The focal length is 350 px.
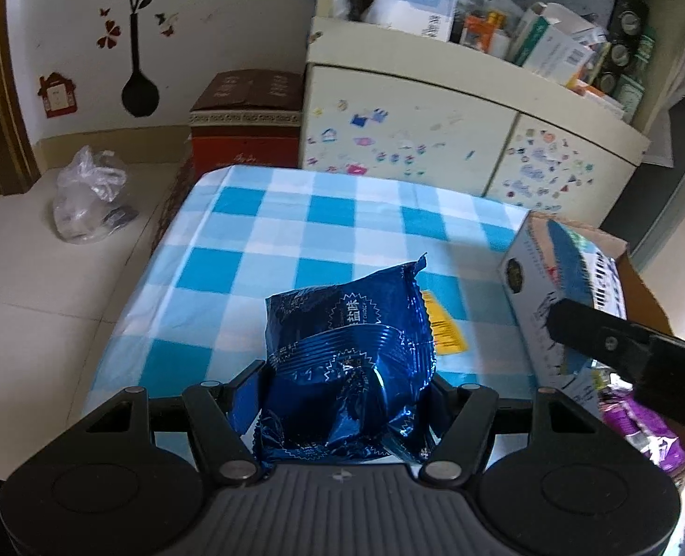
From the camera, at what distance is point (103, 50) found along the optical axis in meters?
0.63

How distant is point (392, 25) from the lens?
12.74 inches

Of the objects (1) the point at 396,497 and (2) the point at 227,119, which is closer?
(1) the point at 396,497

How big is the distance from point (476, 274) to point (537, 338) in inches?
4.07

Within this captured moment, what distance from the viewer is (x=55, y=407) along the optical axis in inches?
16.60

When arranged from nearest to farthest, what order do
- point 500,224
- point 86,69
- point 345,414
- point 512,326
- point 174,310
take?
point 345,414
point 174,310
point 512,326
point 500,224
point 86,69

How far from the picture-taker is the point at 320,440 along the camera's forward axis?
11.2 cm

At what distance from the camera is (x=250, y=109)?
21.56 inches

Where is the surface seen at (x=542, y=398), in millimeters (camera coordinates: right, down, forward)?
(57, 34, 83)

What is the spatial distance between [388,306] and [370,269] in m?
0.22

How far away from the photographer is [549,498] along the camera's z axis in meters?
0.05

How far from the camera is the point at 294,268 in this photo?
0.33 meters

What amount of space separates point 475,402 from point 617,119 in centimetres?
52.9

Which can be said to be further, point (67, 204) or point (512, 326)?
point (67, 204)

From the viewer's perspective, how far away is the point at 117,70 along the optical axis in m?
0.69

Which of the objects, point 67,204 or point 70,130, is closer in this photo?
point 67,204

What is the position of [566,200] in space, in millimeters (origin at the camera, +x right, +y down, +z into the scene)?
(362, -128, 469)

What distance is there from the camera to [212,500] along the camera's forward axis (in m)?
0.05

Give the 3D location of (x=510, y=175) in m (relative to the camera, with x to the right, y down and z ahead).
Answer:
(0.242, -0.149, 0.445)

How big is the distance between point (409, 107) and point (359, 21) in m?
0.12

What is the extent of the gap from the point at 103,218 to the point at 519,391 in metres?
0.87

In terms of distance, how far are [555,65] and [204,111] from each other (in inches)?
22.05

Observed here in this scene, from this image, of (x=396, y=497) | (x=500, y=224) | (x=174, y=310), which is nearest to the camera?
(x=396, y=497)
